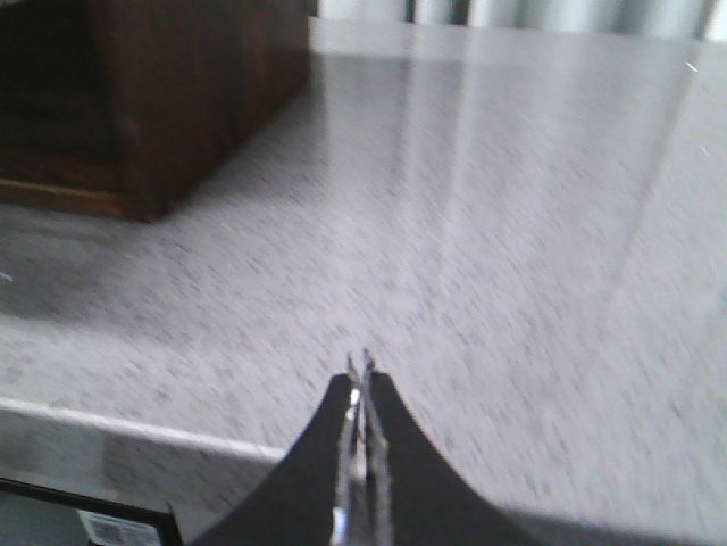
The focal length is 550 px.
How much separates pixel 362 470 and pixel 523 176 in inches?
10.30

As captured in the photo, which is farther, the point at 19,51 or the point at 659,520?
the point at 19,51

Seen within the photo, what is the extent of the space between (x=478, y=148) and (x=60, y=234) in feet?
0.833

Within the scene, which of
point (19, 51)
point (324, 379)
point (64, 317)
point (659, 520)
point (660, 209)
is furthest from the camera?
point (660, 209)

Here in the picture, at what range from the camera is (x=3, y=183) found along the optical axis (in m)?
0.299

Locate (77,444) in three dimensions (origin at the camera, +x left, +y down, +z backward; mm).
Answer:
(101, 64, -196)

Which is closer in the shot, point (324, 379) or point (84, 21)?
point (324, 379)

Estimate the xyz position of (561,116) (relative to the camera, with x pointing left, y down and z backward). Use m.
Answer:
(-0.147, -0.110, -0.425)

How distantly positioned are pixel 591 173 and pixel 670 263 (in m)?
0.095

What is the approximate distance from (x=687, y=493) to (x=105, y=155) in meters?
0.277

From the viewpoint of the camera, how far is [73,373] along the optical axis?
0.673 feet

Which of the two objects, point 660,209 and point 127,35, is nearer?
point 127,35

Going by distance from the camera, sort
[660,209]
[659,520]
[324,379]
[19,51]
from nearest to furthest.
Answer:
[659,520], [324,379], [19,51], [660,209]

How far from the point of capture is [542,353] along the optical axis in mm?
215

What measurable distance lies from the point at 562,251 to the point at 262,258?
146 mm

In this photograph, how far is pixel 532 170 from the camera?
34.6 cm

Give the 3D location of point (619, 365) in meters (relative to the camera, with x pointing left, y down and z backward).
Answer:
(-0.094, 0.039, -0.210)

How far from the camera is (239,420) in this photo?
188 millimetres

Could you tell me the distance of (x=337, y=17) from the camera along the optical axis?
0.704 m

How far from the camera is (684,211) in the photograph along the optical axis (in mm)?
306

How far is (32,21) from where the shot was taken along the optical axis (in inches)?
9.57

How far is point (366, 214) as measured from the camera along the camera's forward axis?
0.301 metres

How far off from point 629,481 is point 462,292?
0.099 m
